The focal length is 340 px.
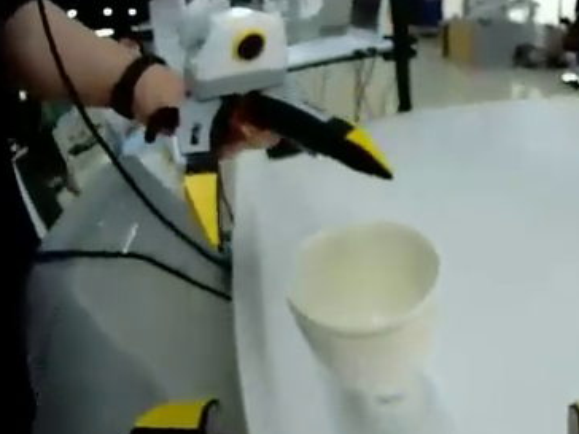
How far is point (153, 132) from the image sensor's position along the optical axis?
26.8 centimetres

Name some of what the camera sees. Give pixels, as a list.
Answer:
- black cable (145, 191)

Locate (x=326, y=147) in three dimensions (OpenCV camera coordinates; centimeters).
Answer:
(2.7, -5.3, 25.4)

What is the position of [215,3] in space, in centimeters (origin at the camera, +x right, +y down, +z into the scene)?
(-7.2, -16.9, 23.0)

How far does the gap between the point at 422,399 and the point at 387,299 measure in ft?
0.297

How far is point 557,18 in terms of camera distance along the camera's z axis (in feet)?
9.886

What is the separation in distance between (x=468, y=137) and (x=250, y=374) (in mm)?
486

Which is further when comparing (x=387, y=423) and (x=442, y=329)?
(x=442, y=329)

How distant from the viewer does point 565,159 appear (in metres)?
0.383

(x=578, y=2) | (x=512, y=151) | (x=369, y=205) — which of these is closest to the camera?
(x=369, y=205)

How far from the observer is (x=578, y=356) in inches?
6.38

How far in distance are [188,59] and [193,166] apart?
0.321ft

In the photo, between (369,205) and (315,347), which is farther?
(369,205)

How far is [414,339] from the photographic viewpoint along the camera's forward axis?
129 millimetres

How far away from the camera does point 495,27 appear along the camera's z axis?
3498 mm

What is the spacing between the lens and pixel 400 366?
0.139 m

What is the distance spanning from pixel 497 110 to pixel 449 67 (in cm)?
466.9

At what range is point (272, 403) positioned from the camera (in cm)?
22.0
